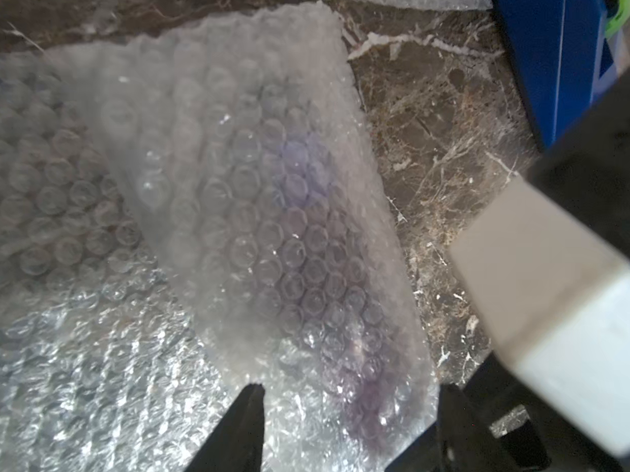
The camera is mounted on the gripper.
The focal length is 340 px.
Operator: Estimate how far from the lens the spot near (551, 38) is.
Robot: Close to 8.8 inches.
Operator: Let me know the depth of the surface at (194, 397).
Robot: The surface at (194, 397) sits about 6.8 inches away.
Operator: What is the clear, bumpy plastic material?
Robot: It is bubble wrap.
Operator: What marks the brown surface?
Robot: Pale, marble-like veins
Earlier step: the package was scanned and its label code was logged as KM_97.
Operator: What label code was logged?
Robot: KM_97
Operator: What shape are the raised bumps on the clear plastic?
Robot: Round
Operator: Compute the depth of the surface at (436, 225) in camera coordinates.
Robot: Its depth is about 9.2 inches.
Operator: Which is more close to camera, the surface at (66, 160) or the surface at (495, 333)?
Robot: The surface at (495, 333), by the look of it.
